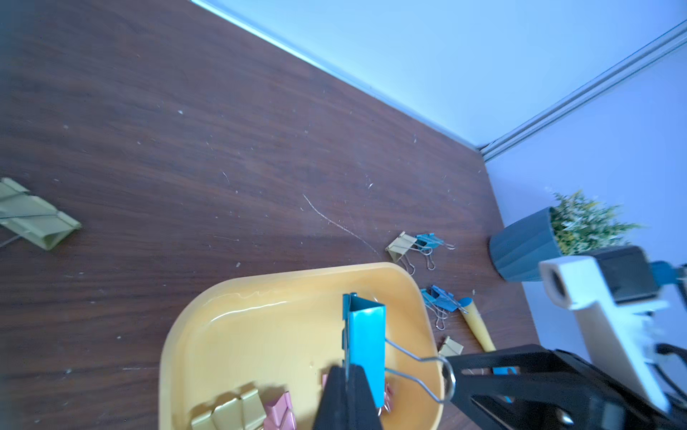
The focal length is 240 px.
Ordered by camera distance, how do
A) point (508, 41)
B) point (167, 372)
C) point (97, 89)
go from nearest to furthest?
1. point (167, 372)
2. point (97, 89)
3. point (508, 41)

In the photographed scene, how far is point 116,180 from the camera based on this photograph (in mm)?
215

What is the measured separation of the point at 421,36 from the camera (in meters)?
0.402

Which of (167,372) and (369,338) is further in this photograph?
(167,372)

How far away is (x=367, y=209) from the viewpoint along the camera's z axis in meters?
0.374

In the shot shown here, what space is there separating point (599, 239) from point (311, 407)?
511 mm

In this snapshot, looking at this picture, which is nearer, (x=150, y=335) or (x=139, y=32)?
(x=150, y=335)

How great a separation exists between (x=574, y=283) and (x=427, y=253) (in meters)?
0.262

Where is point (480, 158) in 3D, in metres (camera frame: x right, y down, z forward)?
(0.392, -0.194, 0.690)

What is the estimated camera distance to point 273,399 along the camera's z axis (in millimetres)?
227

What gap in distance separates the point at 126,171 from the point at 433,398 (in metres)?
0.360

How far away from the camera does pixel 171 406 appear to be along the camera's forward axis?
142 millimetres

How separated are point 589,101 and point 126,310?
859 millimetres

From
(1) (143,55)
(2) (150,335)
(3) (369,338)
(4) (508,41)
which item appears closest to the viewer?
(3) (369,338)

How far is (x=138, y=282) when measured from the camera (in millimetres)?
201

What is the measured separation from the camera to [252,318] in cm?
23.8

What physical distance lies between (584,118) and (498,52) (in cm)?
27.8

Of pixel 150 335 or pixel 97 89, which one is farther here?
pixel 97 89

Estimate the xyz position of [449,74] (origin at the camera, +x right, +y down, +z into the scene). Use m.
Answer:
(0.208, -0.288, 0.473)

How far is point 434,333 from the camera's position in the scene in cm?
37.2

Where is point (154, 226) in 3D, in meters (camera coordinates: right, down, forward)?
(-0.173, -0.004, 0.219)

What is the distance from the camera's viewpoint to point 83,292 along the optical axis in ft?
0.596

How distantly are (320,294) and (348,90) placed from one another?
350 millimetres

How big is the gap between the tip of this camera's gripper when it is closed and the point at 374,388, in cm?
2.4

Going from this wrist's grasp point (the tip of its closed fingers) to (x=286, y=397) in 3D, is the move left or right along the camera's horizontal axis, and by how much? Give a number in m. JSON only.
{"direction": "left", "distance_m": 0.053}

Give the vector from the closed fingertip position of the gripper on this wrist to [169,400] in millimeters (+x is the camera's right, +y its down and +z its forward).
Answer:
(-104, 43, 47)

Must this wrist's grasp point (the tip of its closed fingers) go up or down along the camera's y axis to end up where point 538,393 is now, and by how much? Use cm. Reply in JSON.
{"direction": "down", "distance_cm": 4.4}
